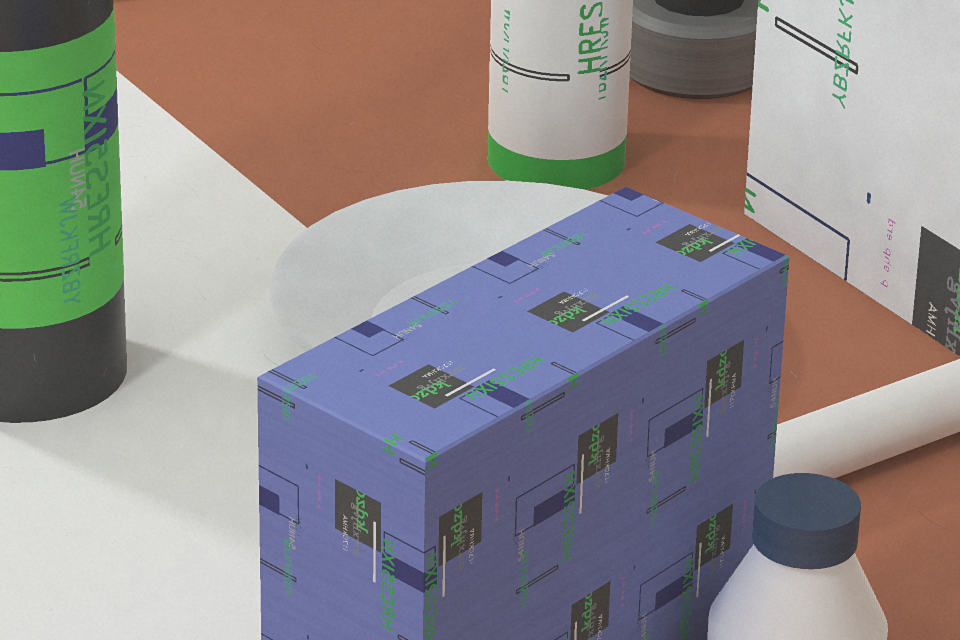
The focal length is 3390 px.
Point <125, 185> — depth in m? Tell me briefly. Answer: Roughly 1.41 m.
How much distance separates the camera from point <524, 177> in m? Tell me briefly. Answer: About 1.41 m.
In this picture, how far from the camera is point <542, 576> in m? Tell me briefly. Answer: The camera is 0.94 m from point <542, 576>.
Give me the range from the camera to point <484, 311>. Use m. Tell me briefly. Answer: 0.94 m or so.
closest to cam between point <560, 99> and point <667, 534>? Tell me briefly. Answer: That would be point <667, 534>.
Say the depth of point <814, 259>. Use m. Tell me briefly. Answer: Looks like 1.36 m.
How far apart are point <125, 185> and point <542, 576> in real space, point to point in m? Tell me briefly. Answer: 0.51 m or so.
